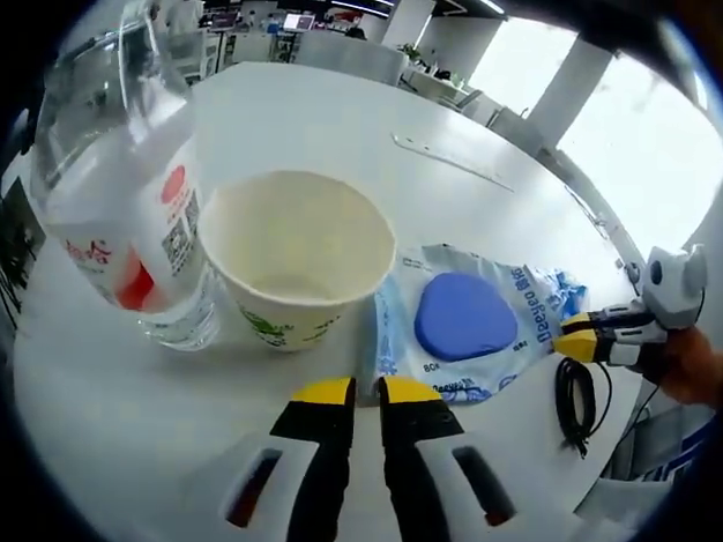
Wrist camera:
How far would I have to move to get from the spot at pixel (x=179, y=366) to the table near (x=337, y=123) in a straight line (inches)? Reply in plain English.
Estimated: 14.8in.
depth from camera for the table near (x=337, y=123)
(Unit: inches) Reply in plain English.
About 13.2in.
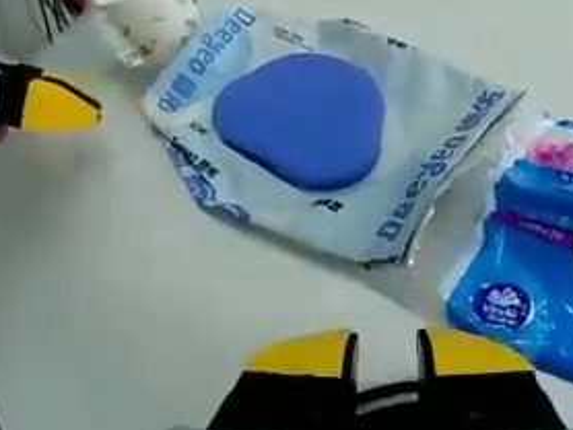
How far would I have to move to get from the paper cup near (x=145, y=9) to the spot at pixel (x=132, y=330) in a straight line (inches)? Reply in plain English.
Estimated: 7.5in.
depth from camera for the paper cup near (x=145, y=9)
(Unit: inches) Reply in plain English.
About 9.7in.
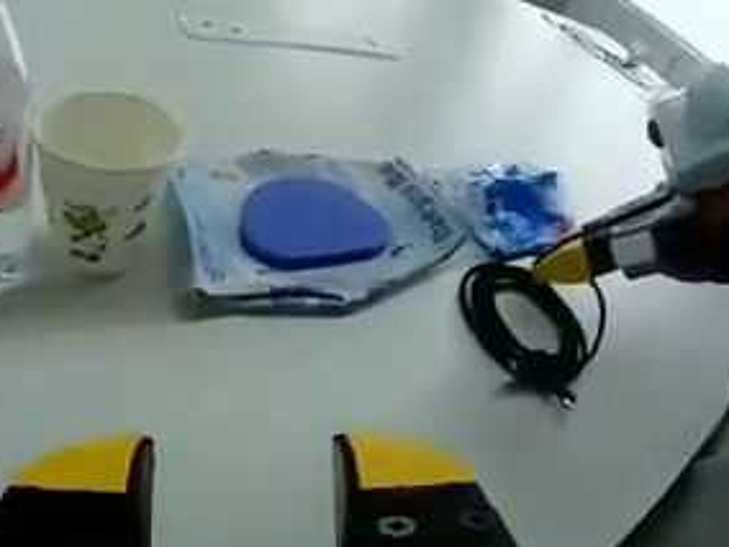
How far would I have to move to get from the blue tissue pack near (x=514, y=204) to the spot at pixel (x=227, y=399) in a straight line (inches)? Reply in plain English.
Estimated: 12.6in.
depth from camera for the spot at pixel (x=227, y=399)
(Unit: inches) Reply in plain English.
About 9.9in.
